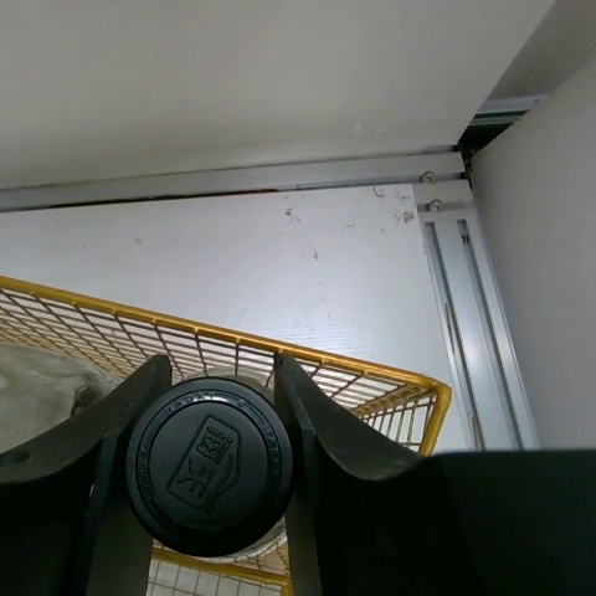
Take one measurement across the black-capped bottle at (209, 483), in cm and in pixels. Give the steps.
True span ≈ 3.1 cm
Opposite edges: (209, 376), (209, 555)
Span in the image = 555 - 376 = 179 px
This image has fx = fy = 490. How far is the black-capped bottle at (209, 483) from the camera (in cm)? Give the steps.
Distance from the camera = focal length * true span / span in the image = 490 * 3.1 / 179 = 8.5 cm
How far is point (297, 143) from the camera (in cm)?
42.8
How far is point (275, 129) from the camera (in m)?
0.41
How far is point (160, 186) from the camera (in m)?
0.44
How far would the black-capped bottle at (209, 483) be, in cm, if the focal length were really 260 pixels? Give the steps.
Distance from the camera = focal length * true span / span in the image = 260 * 3.1 / 179 = 4.5 cm
